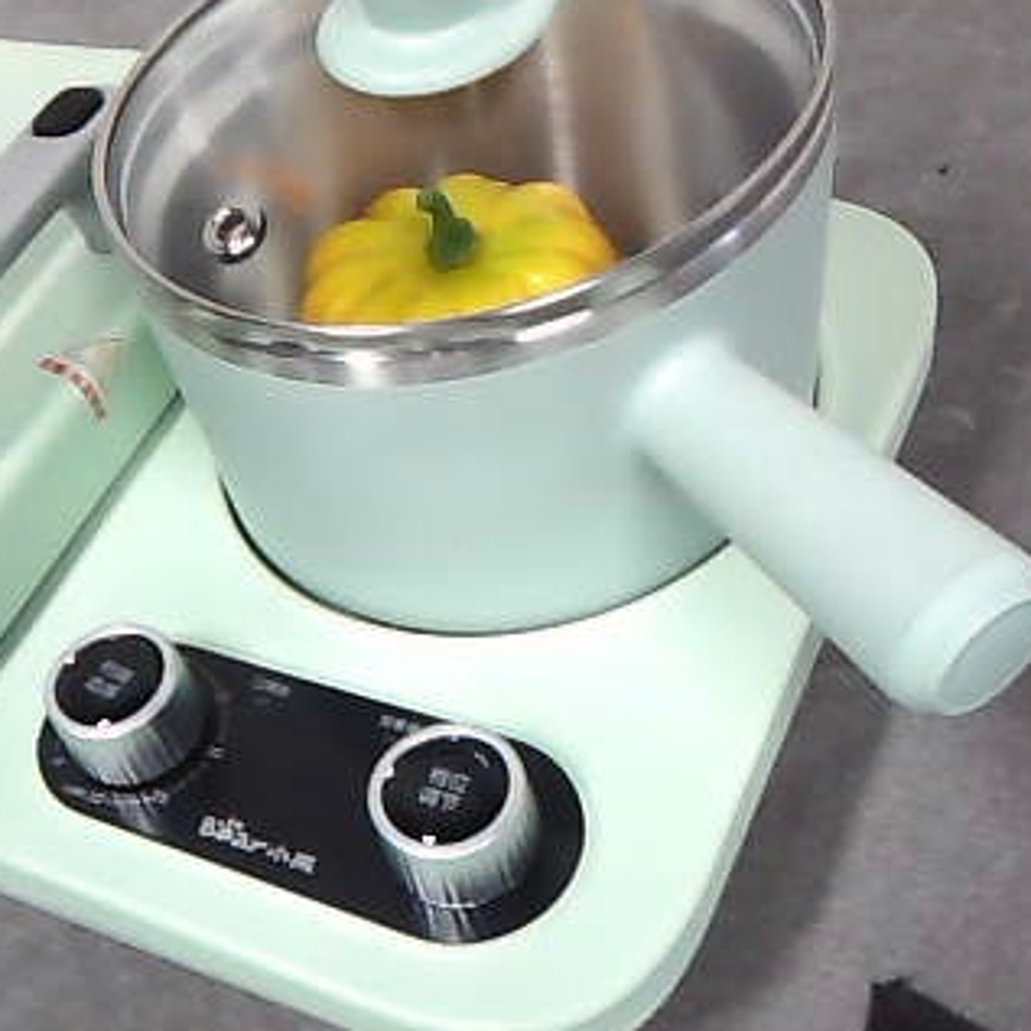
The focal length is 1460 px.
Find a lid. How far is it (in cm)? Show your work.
Location: (671, 95)
Endpoints: (96, 187), (829, 104)
Size in the image = sqrt((829 - 96)**2 + (187 - 104)**2) = 738 px
Physical size ~ 15.2 cm
Depth = focal length * physical size / size in the image = 1460 * 15.2 / 738 = 30.1 cm
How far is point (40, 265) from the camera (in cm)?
38.4
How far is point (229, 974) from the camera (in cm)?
31.8
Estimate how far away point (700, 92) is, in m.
0.33
